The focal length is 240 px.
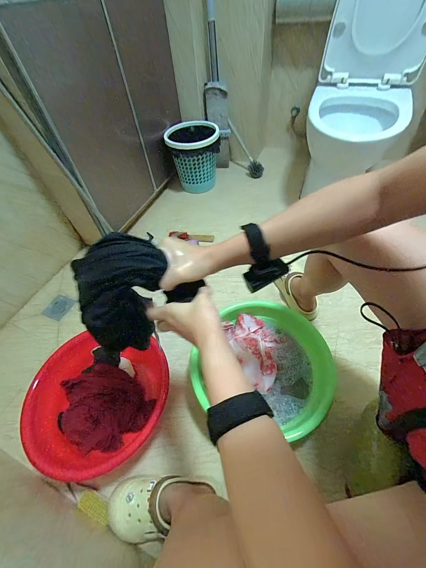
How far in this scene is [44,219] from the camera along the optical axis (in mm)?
912

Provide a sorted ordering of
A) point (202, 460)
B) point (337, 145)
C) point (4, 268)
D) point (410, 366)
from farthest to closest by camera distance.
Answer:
point (337, 145), point (4, 268), point (202, 460), point (410, 366)

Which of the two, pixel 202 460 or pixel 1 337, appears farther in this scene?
pixel 1 337

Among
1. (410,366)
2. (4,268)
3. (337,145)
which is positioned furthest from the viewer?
(337,145)

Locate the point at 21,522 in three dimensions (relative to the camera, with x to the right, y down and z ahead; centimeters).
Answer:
(-32.9, 41.1, 41.2)

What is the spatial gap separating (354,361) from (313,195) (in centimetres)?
61.5

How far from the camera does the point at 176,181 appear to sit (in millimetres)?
1230

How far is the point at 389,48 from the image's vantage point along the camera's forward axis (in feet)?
2.847

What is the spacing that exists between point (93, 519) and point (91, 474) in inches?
4.30

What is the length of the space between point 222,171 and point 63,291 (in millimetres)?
1003

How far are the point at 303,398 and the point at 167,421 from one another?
37.4cm

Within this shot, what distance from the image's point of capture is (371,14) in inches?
32.49

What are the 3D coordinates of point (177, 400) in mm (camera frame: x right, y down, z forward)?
(-104, 344, 706)

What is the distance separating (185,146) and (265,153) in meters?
0.672

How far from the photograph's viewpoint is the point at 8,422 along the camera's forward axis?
27.20 inches

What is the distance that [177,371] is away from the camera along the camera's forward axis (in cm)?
74.7

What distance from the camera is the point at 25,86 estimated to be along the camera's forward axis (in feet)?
2.107

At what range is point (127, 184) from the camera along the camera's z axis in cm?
117.5

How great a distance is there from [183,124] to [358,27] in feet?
2.450

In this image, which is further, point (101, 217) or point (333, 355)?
point (101, 217)

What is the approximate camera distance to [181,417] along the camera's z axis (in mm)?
680

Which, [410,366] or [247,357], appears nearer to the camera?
[410,366]

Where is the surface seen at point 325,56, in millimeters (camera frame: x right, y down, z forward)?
(429, -866, 910)
